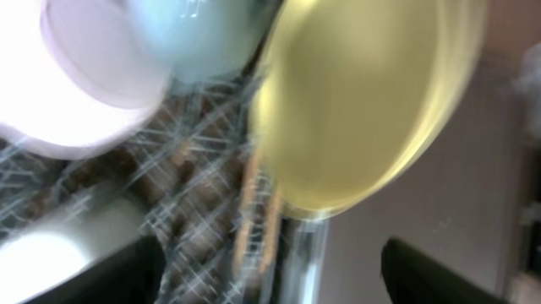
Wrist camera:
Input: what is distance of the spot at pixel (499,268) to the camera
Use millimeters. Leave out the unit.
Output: 360
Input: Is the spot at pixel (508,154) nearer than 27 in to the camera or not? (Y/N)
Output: Y.
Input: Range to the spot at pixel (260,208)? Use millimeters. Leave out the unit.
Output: 280
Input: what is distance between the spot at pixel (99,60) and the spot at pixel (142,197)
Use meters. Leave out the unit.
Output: 0.141
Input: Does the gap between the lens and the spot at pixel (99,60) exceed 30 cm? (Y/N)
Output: N.
